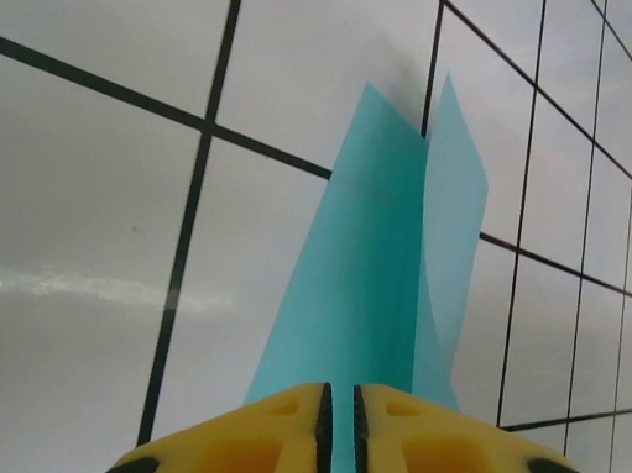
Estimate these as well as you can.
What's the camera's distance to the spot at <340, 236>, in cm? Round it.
I'd say 18 centimetres.
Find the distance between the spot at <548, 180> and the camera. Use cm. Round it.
Depth: 30 centimetres.
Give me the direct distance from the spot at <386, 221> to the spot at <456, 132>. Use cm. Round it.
Estimated: 7 centimetres.
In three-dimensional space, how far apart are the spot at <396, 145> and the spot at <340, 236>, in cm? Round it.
I'd say 5 centimetres.
